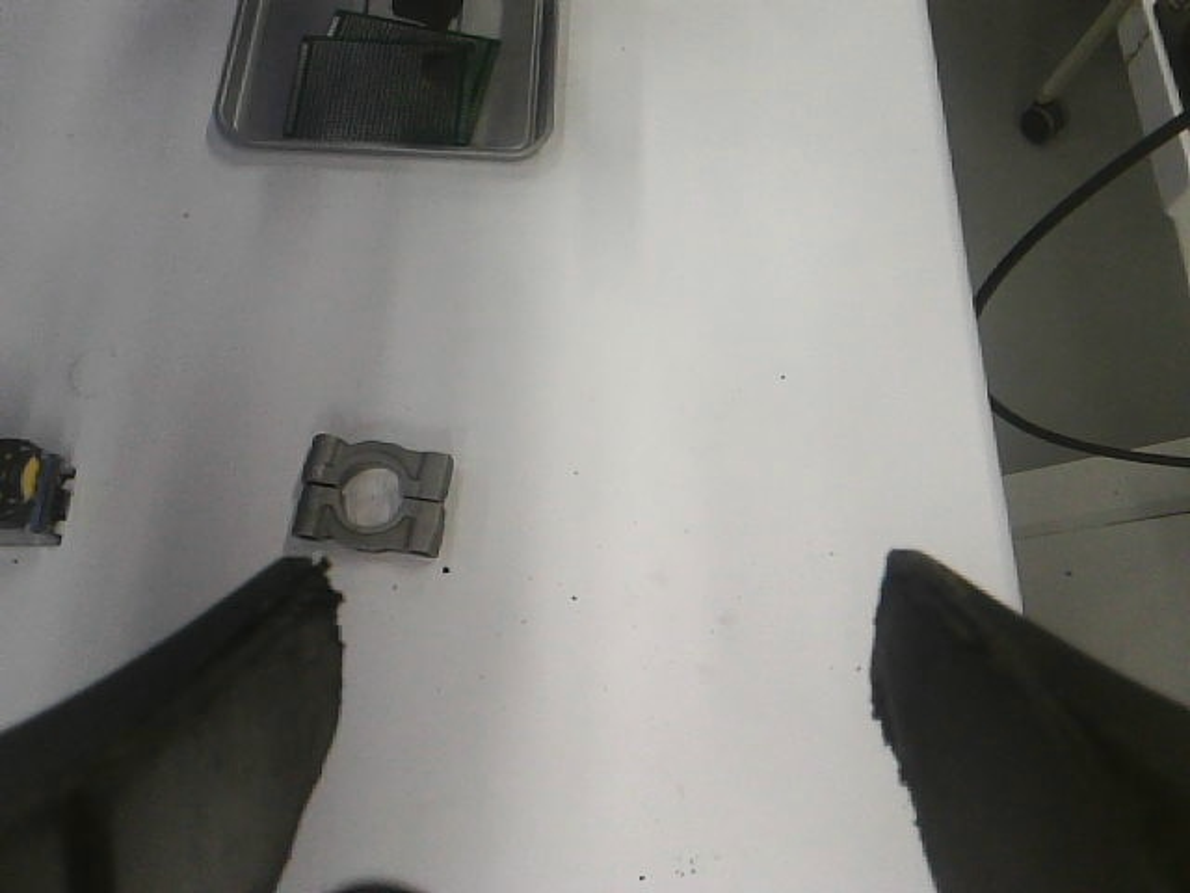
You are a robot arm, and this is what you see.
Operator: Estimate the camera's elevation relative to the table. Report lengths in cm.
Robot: 33.5cm.
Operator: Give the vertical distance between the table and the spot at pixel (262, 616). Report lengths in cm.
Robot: 24.0cm.
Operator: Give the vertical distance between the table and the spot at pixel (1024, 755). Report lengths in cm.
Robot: 25.1cm.
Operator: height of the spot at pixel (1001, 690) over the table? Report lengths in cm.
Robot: 24.9cm.
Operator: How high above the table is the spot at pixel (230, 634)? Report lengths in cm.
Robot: 24.4cm.
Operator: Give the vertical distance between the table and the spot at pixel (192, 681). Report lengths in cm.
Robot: 25.1cm.
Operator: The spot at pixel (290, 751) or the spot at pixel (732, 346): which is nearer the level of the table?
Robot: The spot at pixel (732, 346).
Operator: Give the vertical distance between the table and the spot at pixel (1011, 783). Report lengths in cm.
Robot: 24.8cm.
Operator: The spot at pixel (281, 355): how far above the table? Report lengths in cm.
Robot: 0.0cm.
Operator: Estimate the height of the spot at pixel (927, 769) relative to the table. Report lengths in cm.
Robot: 23.1cm.
